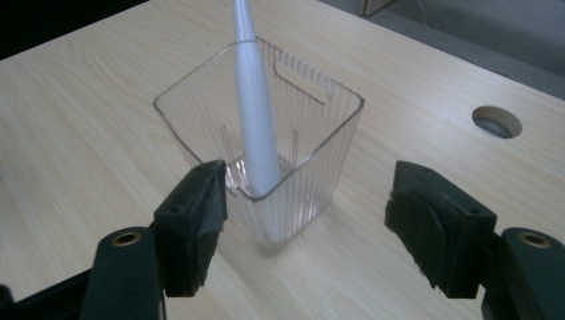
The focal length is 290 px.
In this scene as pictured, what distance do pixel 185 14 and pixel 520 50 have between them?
1.773m

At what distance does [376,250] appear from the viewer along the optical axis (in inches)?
9.32

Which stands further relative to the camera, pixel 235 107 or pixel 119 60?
pixel 119 60

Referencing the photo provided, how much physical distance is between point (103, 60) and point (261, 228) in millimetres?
373

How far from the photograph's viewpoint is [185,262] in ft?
0.225

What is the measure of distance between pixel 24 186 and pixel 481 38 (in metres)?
1.988

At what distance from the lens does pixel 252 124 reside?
0.208 m

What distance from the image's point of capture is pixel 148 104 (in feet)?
1.136

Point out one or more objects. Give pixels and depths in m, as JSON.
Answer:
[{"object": "container", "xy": [320, 163], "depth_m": 0.173}]

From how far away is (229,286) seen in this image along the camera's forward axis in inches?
8.79

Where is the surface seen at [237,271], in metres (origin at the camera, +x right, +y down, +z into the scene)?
(-0.035, 0.089, 0.229)

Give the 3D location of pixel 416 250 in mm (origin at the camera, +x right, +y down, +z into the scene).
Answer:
(39, 26, 84)

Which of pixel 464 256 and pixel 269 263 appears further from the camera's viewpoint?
pixel 269 263

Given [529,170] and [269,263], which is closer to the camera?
[269,263]

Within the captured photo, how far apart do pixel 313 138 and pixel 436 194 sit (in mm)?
159

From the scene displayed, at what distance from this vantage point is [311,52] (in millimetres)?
400

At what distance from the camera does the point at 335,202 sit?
0.264m

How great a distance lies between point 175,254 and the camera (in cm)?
6.8
